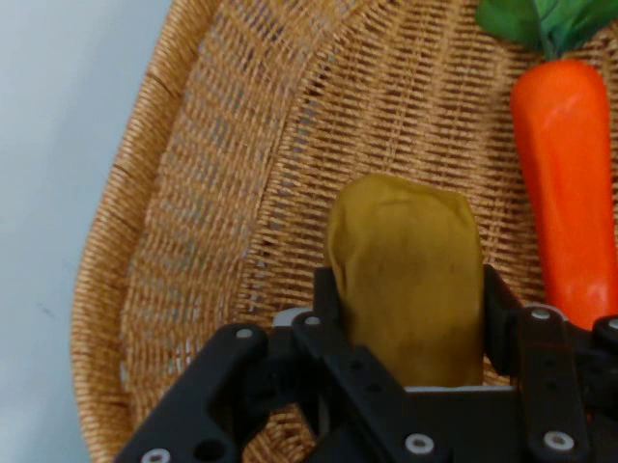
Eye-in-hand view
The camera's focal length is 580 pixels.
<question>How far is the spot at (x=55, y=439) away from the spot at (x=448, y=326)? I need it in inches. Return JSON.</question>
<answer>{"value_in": 8.8}</answer>
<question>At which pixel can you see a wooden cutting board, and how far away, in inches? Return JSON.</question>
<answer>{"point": null, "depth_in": null}</answer>
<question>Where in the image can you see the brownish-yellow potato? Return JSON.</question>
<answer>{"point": [406, 280]}</answer>
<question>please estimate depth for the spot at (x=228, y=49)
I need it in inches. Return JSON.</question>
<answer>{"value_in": 12.0}</answer>
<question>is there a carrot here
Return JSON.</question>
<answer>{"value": true}</answer>
